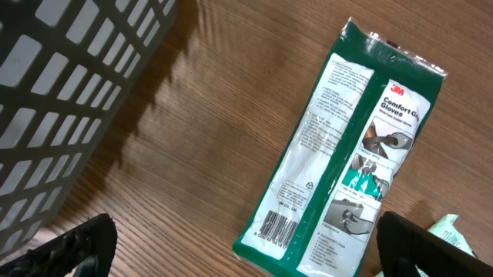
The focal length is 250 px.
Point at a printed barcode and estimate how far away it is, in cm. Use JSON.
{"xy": [278, 228], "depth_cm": 27.0}
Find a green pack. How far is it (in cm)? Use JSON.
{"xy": [303, 238], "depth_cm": 27.1}
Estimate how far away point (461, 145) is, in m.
0.299
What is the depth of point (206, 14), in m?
0.296
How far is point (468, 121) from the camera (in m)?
0.301
